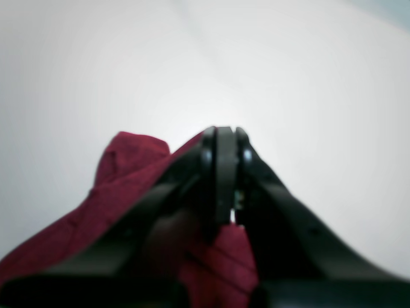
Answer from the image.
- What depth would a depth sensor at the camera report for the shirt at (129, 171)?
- Estimated at 178 mm.
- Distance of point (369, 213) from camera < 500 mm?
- yes
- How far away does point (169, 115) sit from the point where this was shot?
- Close to 202 mm.
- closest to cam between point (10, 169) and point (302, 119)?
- That would be point (10, 169).
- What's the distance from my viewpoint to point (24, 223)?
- It's 165 mm away.
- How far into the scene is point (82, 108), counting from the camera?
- Roughly 198 mm from the viewpoint.
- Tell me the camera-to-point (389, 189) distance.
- Roughly 195 mm from the viewpoint.
